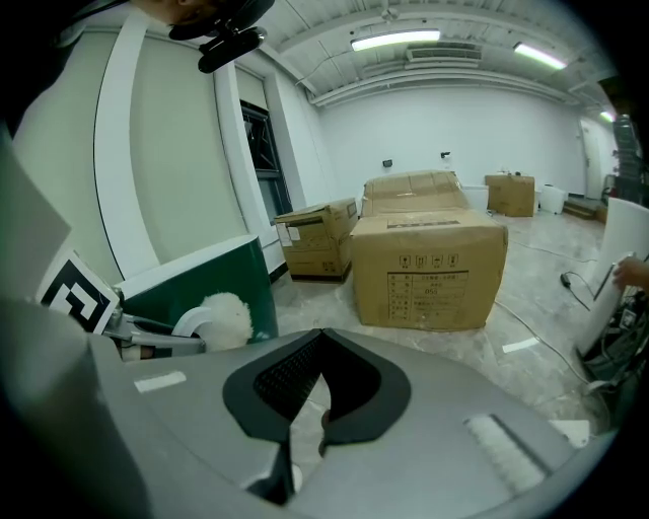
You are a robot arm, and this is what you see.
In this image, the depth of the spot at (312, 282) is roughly 1.18m.
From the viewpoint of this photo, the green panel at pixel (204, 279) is 0.32m away.
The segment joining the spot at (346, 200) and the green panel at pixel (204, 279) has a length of 1.17m.
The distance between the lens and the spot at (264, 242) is 1.24m.
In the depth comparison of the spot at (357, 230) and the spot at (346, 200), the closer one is the spot at (357, 230).
